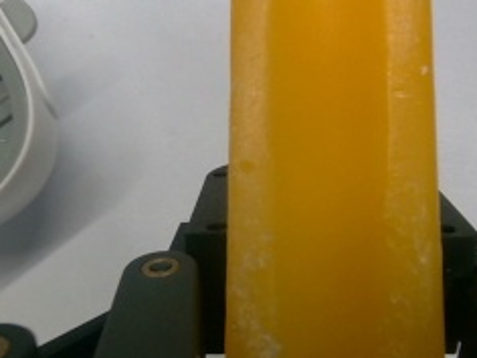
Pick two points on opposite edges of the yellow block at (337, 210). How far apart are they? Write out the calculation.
Real size ~ 3.5 cm
Edge pixels: (229, 210), (437, 210)
Size in the image = 437 - 229 = 208 px
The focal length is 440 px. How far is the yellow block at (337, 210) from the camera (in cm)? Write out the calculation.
Depth = focal length * real size / size in the image = 440 * 3.5 / 208 = 7.4 cm
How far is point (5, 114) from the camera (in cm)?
16.3
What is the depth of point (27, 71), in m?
0.15
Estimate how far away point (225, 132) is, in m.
0.21
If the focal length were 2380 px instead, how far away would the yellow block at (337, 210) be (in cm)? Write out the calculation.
Depth = focal length * real size / size in the image = 2380 * 3.5 / 208 = 40.0 cm
